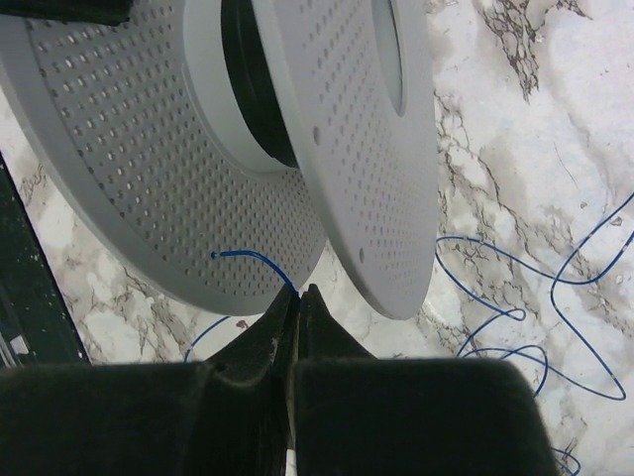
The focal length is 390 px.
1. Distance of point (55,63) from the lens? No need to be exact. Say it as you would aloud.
nine centimetres
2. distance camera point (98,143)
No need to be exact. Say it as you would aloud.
ten centimetres
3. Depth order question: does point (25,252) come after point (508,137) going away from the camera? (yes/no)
yes
